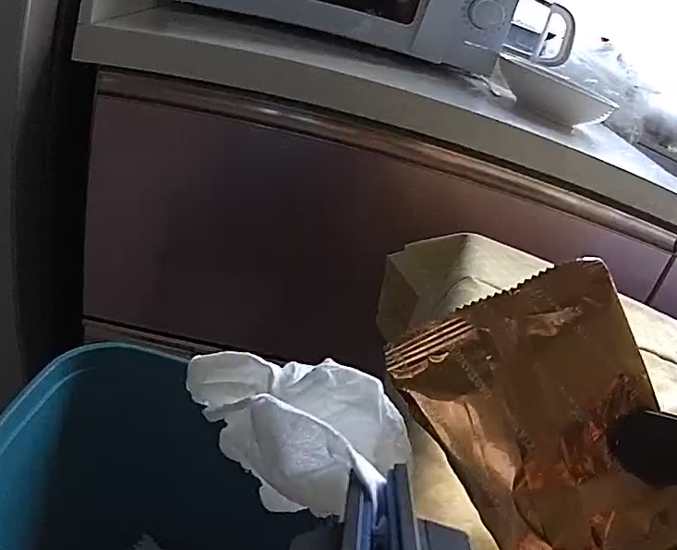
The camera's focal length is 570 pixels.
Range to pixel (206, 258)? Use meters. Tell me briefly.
Pixel (206, 258) sits about 0.649 metres away.
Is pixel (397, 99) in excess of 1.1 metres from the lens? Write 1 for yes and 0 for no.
0
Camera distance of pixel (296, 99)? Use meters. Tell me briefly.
That's 0.555 metres.
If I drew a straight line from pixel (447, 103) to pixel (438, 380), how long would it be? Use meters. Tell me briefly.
Somewhere around 0.435 metres.
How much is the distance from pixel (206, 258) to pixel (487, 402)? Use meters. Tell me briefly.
Straight line: 0.514 metres.
